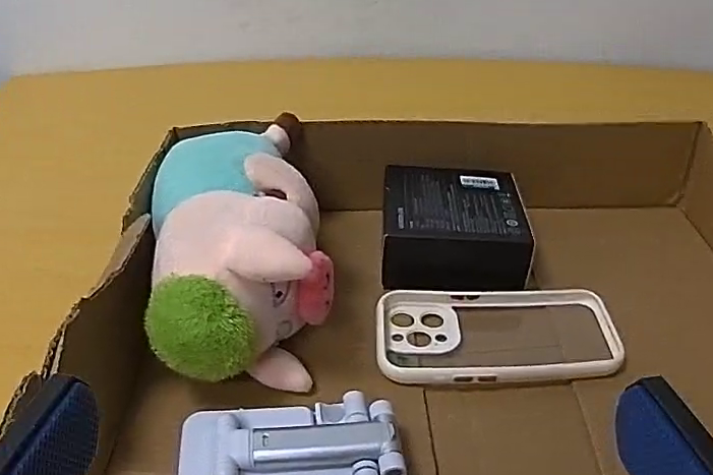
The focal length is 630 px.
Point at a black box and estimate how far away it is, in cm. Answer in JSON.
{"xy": [458, 222], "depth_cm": 41.4}
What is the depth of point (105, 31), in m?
0.888
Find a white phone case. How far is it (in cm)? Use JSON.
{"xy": [500, 335], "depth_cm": 37.8}
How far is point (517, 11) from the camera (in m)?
0.893
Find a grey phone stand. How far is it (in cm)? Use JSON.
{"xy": [291, 457], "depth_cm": 26.9}
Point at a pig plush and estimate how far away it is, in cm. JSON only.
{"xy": [236, 258], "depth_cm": 30.7}
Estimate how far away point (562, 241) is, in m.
0.470
